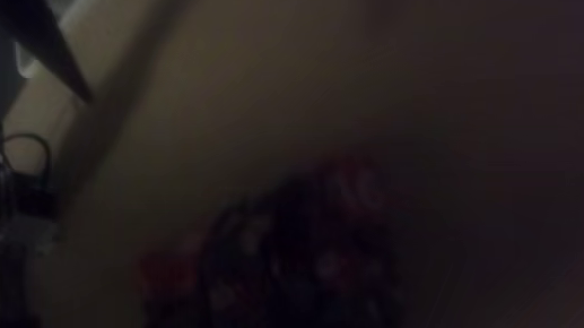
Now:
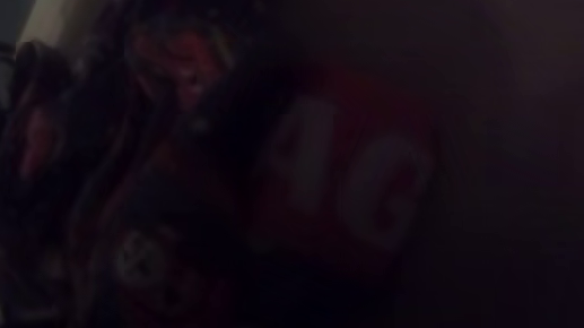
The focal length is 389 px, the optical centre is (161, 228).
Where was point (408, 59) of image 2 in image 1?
[320, 167]
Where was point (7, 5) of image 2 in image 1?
out of view
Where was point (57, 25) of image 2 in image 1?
[70, 113]
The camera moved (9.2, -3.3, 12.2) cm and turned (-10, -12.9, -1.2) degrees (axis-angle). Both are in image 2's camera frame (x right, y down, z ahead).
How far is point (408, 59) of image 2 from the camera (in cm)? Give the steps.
Match in image 1: (320, 167)
Lens distortion: too large to triangulate
Estimated depth ≈ 7.5 cm
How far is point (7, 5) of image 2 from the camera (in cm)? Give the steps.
Match in image 1: out of view, so can't triangulate
Estimated depth ≈ 103.8 cm
